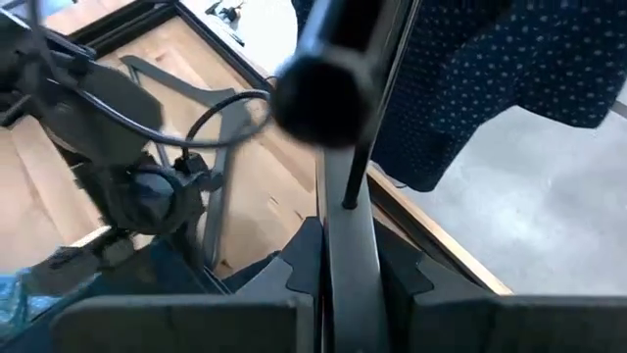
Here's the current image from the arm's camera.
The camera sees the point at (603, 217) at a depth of 1.23 m.
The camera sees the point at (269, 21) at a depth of 1.77 m.
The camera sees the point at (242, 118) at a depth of 0.51 m.
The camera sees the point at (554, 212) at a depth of 1.24 m.
